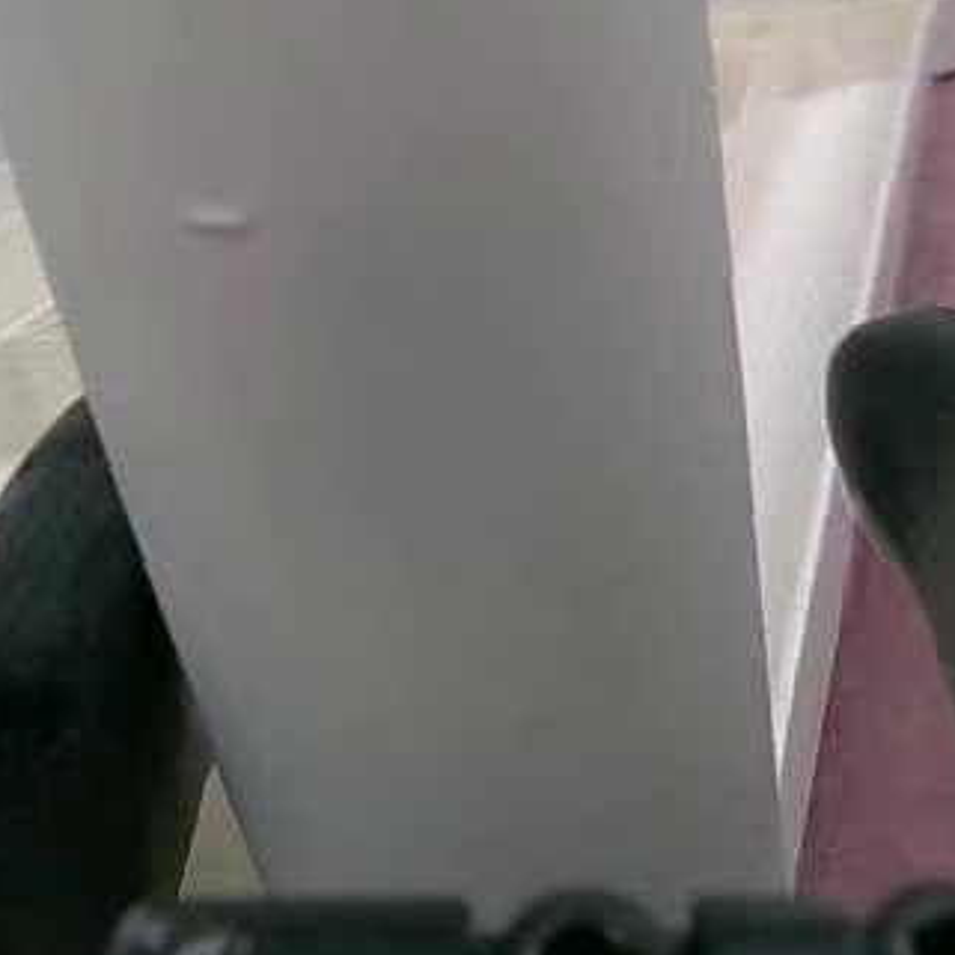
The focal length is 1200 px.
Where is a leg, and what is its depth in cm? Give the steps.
Location: (376, 209)
Opposite edges: (50, 275), (722, 214)
Size in the image = √((722 − 50)² + (275 − 214)²) = 675 px
Actual size ≈ 3.6 cm
Distance = focal length × actual size / size in the image = 1200 × 3.6 / 675 = 6.4 cm
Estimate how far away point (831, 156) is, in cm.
38.2
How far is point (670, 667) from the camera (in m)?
0.069
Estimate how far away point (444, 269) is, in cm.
5.9
